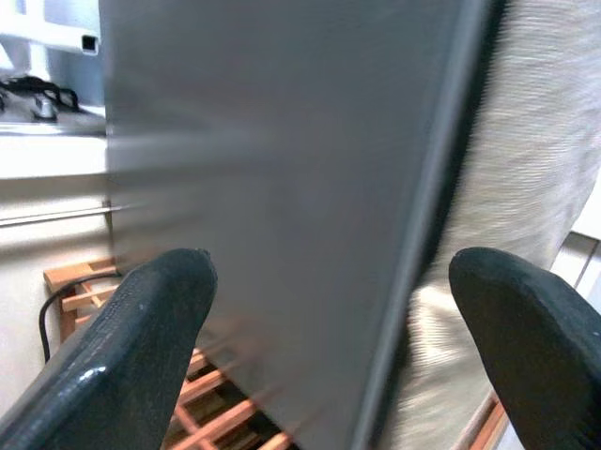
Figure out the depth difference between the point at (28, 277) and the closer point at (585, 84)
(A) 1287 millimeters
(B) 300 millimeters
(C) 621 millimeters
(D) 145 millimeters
(B)
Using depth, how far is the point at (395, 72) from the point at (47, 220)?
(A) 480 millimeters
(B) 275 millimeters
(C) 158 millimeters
(A)
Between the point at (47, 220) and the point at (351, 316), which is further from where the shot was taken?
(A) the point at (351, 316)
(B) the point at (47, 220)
(B)
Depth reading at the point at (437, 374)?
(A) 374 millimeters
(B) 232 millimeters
(B)
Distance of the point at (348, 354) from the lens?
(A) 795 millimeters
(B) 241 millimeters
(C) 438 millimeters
(B)
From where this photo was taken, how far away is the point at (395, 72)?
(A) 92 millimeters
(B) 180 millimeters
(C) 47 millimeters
(B)
